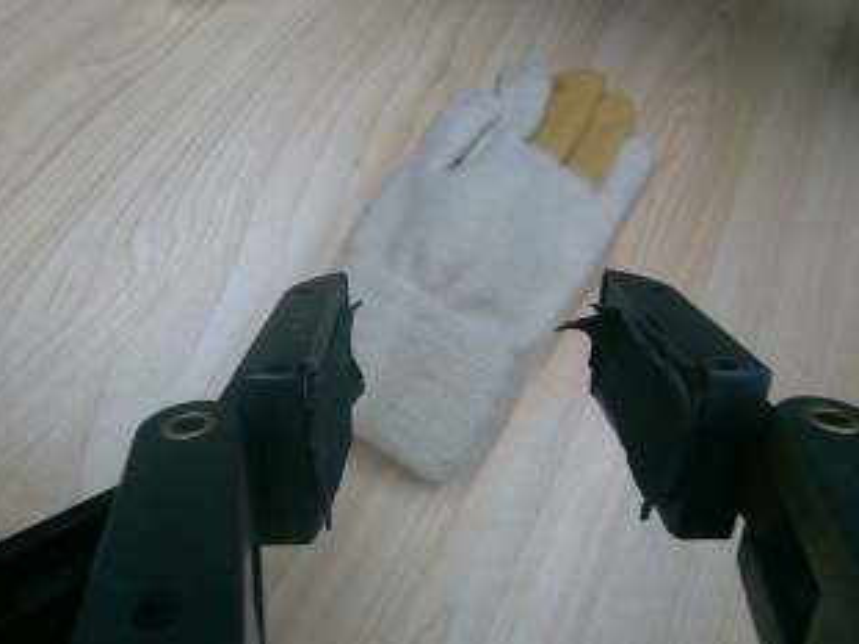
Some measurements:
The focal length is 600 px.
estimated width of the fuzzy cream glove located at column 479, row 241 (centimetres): 9
